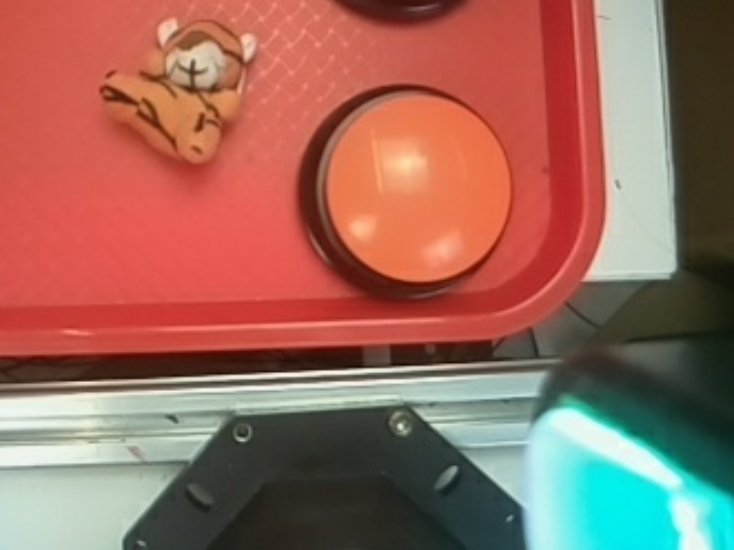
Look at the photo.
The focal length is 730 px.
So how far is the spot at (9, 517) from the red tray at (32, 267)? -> 4.0 inches
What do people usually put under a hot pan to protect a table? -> A trivet or heatproof mat
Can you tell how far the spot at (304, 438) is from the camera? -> 11.0 inches
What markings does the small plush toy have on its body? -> It has dark stripes on its orange body.
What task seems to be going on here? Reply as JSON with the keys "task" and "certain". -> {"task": "handling or pressing objects on a tray, possibly a big round button", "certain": false}
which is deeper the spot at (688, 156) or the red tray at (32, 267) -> The spot at (688, 156)
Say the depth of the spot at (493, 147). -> 11.2 inches
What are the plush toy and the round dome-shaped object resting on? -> They are resting on a red tray with a raised rim and rounded corner.
